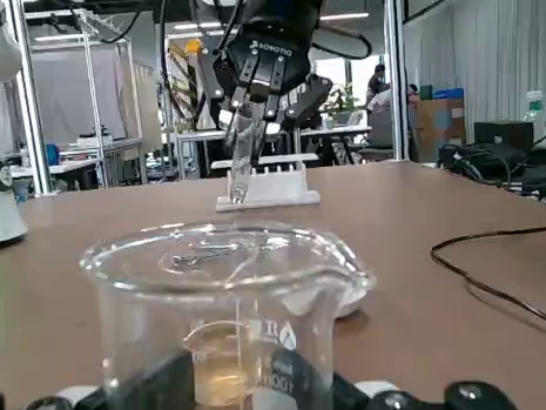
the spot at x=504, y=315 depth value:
412 millimeters
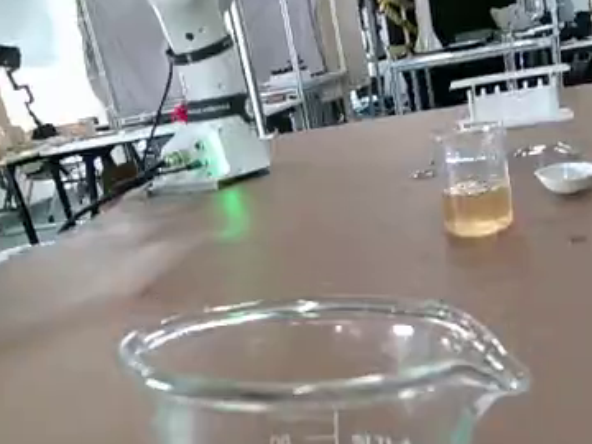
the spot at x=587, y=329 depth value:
383 millimeters
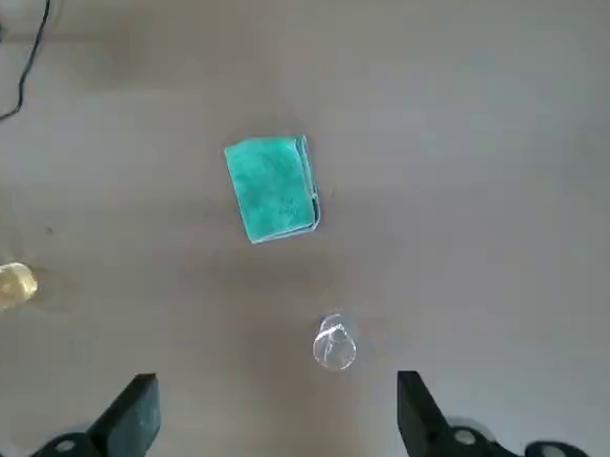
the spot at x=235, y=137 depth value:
601 millimeters
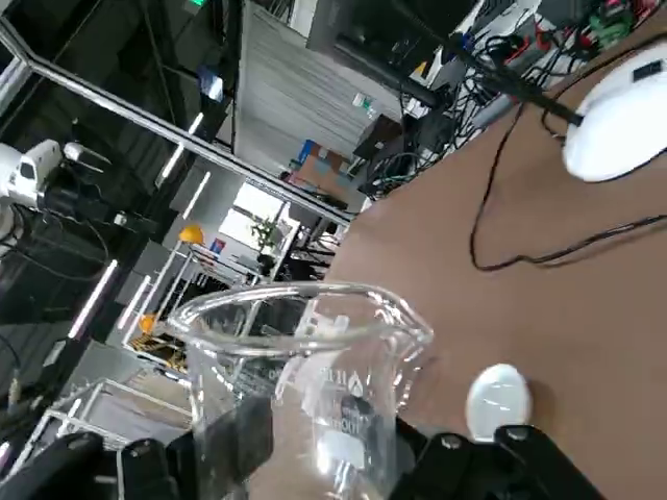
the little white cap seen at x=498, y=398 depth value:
345 millimeters
